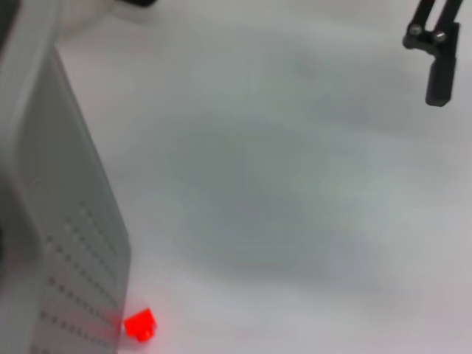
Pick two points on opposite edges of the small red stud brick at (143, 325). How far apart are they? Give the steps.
True span ≈ 1.6 cm
Edges: (128, 333), (155, 320)
Span in the image = √((155 - 128)² + (333 - 320)²) = 30 px
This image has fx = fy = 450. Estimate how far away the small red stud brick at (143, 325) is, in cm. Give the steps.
Distance = focal length · true span / span in the image = 450 · 1.6 / 30 = 24.0 cm
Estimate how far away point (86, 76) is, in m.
0.348
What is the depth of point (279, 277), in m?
0.279
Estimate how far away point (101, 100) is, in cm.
33.7
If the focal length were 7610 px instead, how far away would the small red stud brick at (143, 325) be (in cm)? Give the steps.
Distance = focal length · true span / span in the image = 7610 · 1.6 / 30 = 405.9 cm
